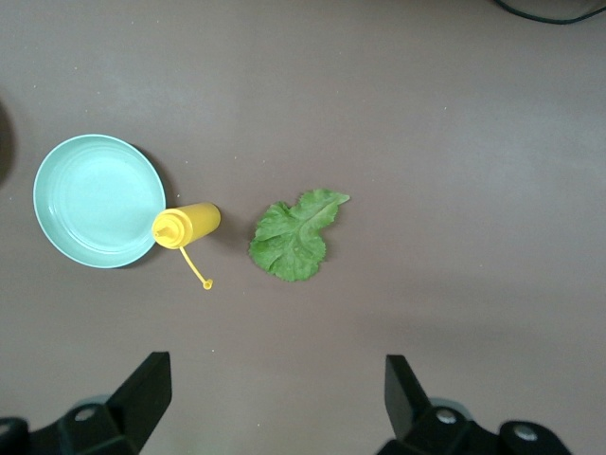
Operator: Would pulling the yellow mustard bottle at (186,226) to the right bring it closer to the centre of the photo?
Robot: Yes.
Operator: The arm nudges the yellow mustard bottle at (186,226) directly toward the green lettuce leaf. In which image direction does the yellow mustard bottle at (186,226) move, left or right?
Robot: Right.
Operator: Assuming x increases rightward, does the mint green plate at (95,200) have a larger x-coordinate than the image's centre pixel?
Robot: No.
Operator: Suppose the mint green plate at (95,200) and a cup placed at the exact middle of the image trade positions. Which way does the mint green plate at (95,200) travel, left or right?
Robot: Right.
